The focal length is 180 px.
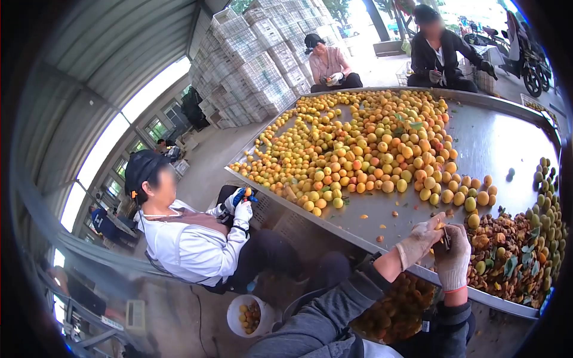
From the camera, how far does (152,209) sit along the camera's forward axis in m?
0.546

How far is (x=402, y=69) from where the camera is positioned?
167.8 centimetres

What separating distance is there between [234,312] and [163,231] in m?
0.623

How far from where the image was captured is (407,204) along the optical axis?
1.761ft

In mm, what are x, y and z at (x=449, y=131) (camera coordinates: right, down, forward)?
(726, -229, 608)

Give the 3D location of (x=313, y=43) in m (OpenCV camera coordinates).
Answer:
(0.169, -1.246, 1.318)

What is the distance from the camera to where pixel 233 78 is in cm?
259.7

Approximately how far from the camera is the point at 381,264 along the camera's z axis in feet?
0.924

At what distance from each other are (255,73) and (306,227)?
2511 mm

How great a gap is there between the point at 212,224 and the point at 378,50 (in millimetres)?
4618

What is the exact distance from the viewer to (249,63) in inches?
93.03

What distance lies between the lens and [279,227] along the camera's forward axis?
1034 millimetres

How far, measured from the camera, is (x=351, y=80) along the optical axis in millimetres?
1450

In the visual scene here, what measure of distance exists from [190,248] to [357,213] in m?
0.622

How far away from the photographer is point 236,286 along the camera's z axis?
0.748 m

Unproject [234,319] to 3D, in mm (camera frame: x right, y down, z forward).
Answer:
(-329, 751, 744)

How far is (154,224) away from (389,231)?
79.4 centimetres
